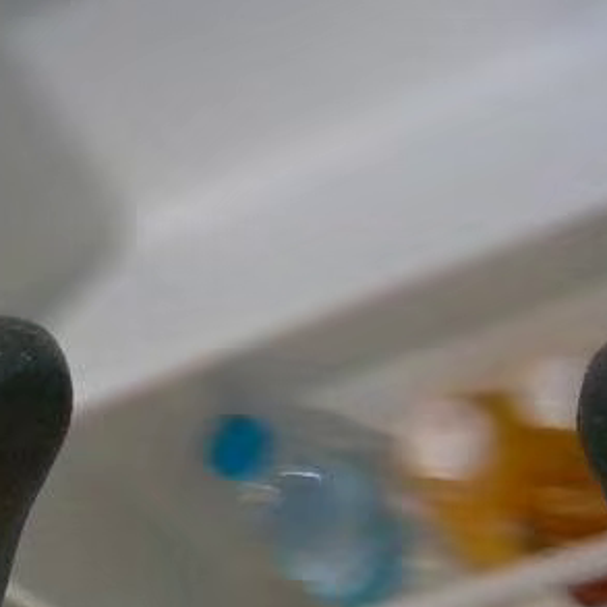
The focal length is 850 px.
The depth of the blue cap at pixel (239, 450) is 16 in.
